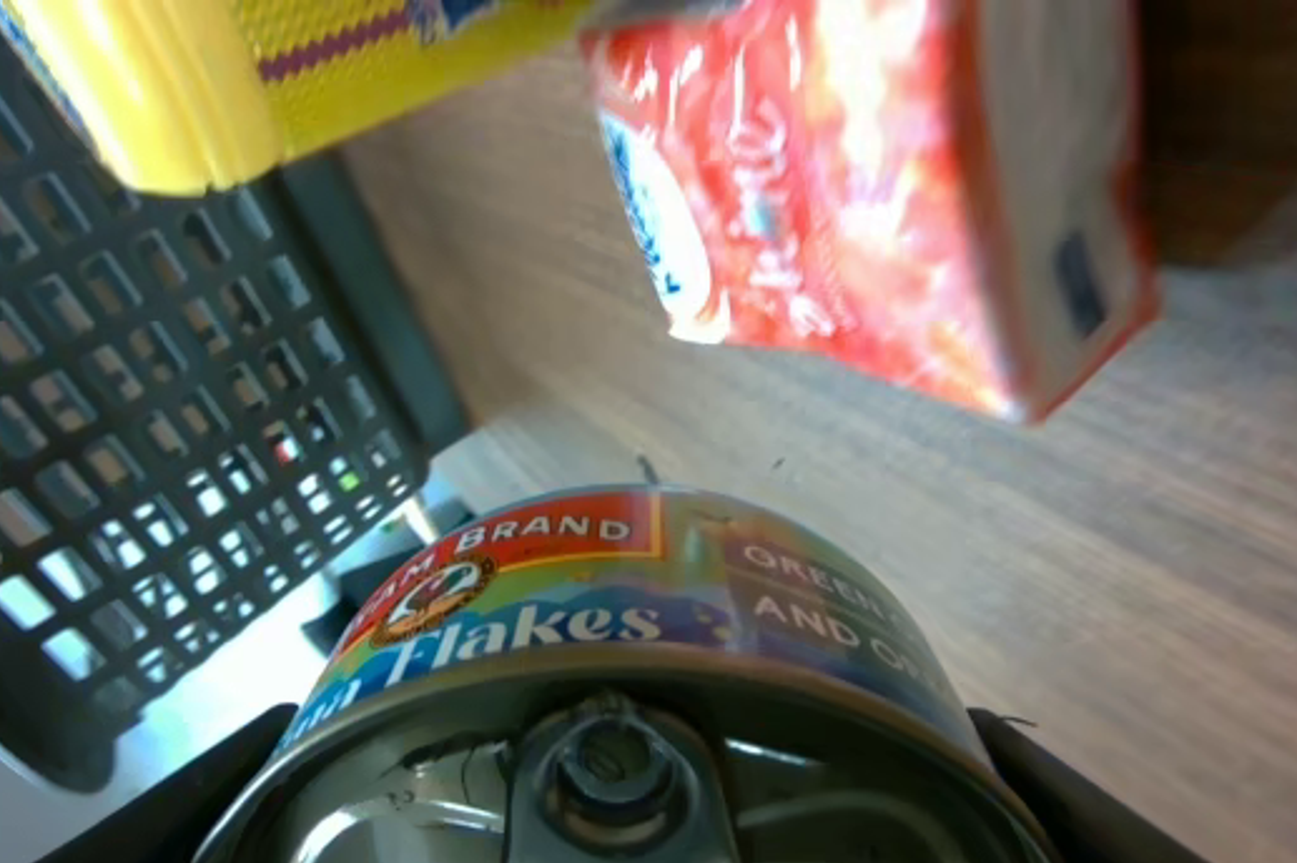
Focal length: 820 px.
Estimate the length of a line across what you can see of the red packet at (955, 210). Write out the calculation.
Real span ≈ 6.7 cm
Edges: (628, 210), (1132, 210)
Apparent span = 1132 − 628 = 504 px
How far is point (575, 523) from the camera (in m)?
0.082
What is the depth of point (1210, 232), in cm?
9.1
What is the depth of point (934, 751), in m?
0.066
